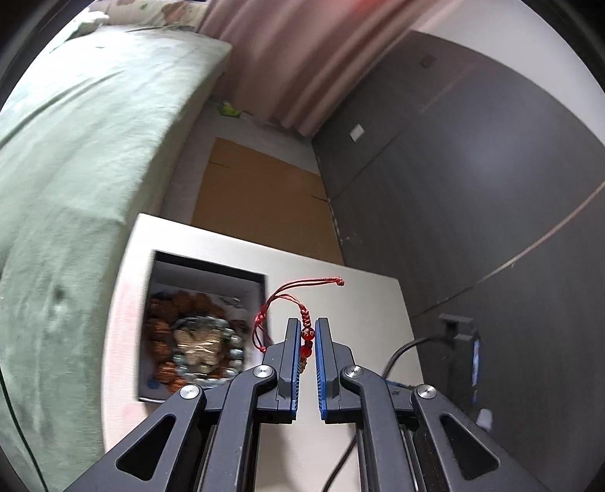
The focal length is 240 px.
Looking through the camera, the spot at pixel (260, 204) is about 1.008 m away.
Looking through the camera, the spot at pixel (156, 274) is about 0.173 m away.
The spot at pixel (279, 199) has a depth from the camera of 1.093 m.
Comparing how far the spot at pixel (118, 154) and the spot at pixel (188, 377) are from the camera, the farther is the spot at pixel (118, 154).
